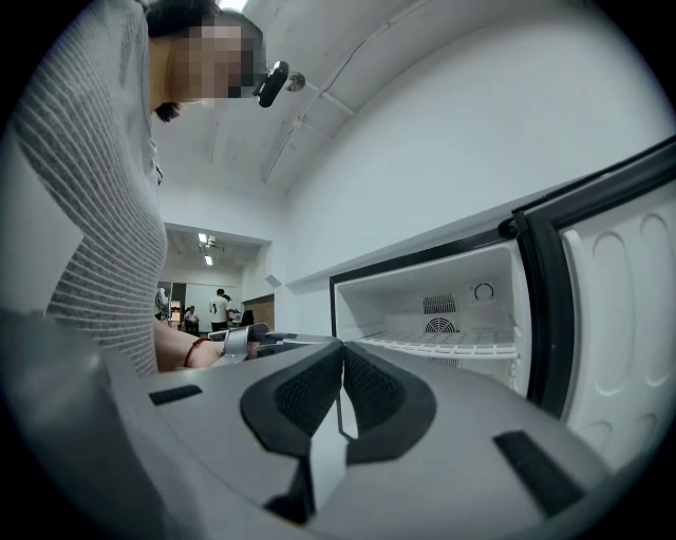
Given the shelf seen at (455, 344) and the spot at (273, 249), return the one farther from the camera.
[a] the shelf seen at (455, 344)
[b] the spot at (273, 249)
b
Given the spot at (261, 168) and the spot at (406, 270), return the one farther from the camera.
[a] the spot at (406, 270)
[b] the spot at (261, 168)
b
Given the spot at (265, 242) and the spot at (323, 192), return the one farther from the camera.
[a] the spot at (323, 192)
[b] the spot at (265, 242)
b
Given the spot at (396, 251) and the spot at (314, 225), return the one farther from the camera.
[a] the spot at (396, 251)
[b] the spot at (314, 225)
b
